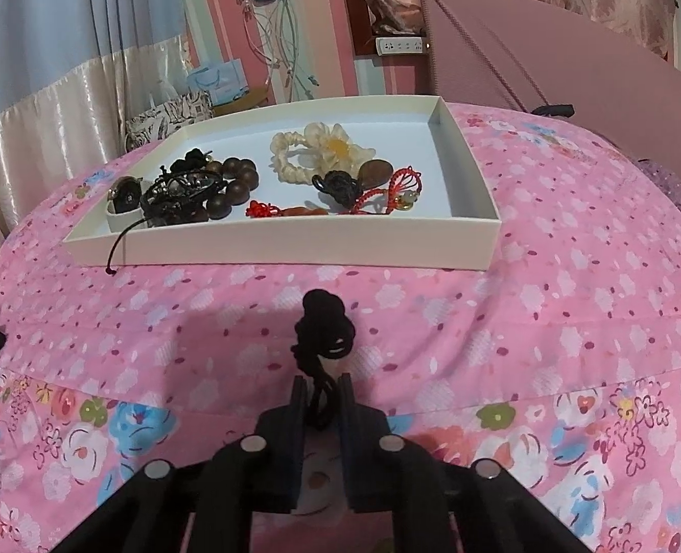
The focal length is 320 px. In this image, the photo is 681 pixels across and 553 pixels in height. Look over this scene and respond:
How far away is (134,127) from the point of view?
0.608 m

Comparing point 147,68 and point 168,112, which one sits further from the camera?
point 147,68

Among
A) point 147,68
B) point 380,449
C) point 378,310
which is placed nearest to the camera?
point 380,449

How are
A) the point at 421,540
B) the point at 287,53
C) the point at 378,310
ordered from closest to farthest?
the point at 421,540 < the point at 378,310 < the point at 287,53

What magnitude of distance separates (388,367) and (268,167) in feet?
0.734

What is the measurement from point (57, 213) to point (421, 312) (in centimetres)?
48.6

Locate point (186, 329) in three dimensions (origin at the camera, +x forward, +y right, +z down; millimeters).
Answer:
(154, -83, 28)

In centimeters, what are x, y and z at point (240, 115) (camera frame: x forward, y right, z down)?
(34.1, -12.0, -20.3)

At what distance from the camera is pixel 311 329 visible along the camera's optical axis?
0.116 meters

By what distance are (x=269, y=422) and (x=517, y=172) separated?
248mm

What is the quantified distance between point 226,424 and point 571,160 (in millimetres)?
360

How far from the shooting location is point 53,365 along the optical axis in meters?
0.142

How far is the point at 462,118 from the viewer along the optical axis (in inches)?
12.30

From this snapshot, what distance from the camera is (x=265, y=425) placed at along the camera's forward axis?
0.276 feet

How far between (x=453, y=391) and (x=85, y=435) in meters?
0.182

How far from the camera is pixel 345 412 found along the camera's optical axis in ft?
0.304

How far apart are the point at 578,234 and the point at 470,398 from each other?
0.144 metres

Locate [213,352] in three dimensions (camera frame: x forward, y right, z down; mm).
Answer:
(142, -62, 37)

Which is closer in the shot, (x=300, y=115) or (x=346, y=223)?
(x=346, y=223)

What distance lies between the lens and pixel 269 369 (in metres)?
0.133

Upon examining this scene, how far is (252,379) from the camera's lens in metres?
0.130

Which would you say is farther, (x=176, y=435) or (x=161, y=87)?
(x=161, y=87)

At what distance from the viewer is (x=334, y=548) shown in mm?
76
